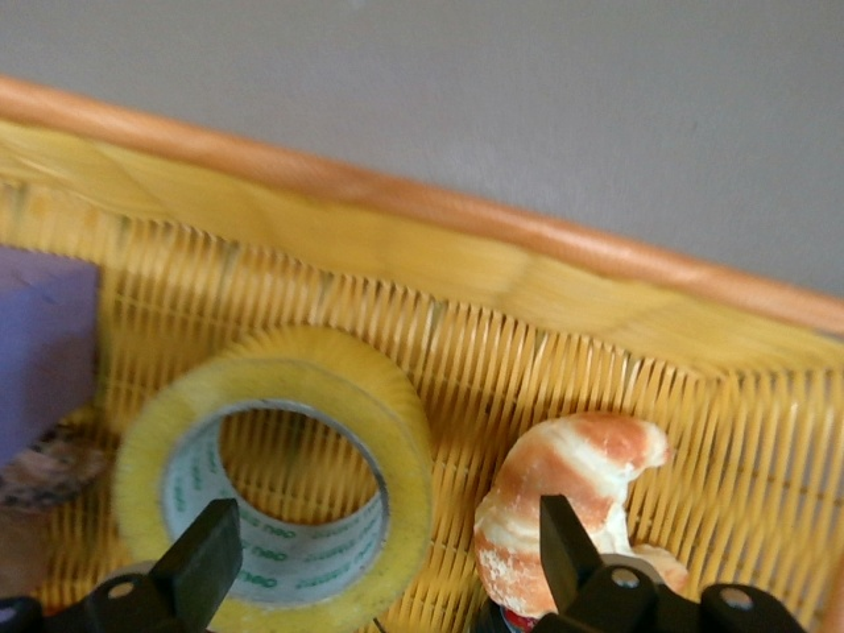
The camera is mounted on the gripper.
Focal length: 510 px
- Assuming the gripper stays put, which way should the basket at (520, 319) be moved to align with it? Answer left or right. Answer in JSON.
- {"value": "left"}
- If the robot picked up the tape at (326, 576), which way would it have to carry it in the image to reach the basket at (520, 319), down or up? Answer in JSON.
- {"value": "up"}
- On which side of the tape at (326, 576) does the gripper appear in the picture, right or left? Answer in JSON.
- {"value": "right"}
